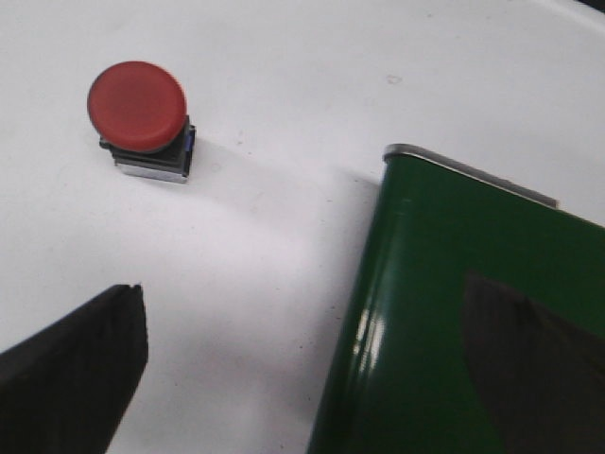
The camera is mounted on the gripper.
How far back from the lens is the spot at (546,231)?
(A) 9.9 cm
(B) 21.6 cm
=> (B) 21.6 cm
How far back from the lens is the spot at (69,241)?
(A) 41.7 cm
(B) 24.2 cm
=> (B) 24.2 cm
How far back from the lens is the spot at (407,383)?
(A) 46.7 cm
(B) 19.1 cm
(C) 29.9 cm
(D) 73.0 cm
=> (B) 19.1 cm
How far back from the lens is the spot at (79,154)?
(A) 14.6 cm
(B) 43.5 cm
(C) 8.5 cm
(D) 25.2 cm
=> (D) 25.2 cm
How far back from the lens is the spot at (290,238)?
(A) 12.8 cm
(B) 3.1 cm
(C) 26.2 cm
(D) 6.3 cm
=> (C) 26.2 cm
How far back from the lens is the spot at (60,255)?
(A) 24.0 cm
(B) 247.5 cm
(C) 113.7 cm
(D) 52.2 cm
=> (A) 24.0 cm
